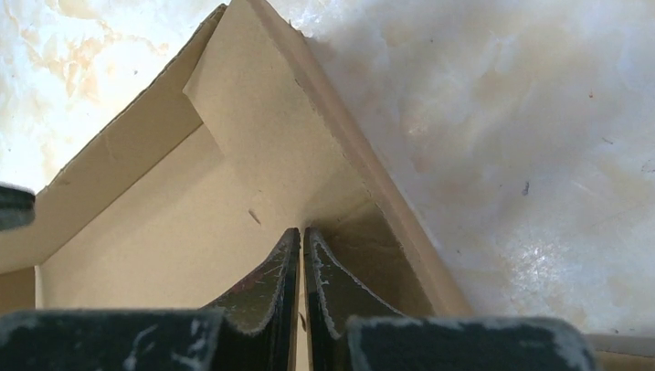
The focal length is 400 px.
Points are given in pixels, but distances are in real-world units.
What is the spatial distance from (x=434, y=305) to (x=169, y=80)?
0.130 metres

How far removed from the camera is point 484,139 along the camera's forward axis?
6.71 inches

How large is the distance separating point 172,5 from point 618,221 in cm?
23.8

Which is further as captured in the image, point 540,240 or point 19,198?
point 540,240

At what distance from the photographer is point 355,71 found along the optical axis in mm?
186

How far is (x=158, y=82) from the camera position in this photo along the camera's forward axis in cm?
15.4

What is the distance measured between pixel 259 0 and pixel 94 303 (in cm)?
24.4

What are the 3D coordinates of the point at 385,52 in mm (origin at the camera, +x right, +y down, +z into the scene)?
(26, -60, 180)

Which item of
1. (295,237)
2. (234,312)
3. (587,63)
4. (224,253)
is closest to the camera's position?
(234,312)

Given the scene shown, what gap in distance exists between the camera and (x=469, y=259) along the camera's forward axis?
0.588 ft

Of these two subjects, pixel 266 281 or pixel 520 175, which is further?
pixel 520 175

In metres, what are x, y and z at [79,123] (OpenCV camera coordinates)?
(-0.163, -0.041, 0.252)

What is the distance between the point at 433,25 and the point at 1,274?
322 mm

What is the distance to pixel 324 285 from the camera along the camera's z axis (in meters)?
0.091

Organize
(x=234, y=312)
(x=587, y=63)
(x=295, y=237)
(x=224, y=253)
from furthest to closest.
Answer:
(x=224, y=253), (x=587, y=63), (x=295, y=237), (x=234, y=312)

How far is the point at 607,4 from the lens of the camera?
15.0cm

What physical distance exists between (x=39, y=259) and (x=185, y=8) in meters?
0.212

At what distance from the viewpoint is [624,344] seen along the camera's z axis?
163 millimetres

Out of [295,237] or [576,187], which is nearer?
[295,237]

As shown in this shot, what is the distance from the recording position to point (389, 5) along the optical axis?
0.578 feet

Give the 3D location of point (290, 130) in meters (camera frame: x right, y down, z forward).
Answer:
(-0.013, -0.019, 0.138)

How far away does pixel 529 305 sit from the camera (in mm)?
173

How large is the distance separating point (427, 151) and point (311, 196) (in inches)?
2.60
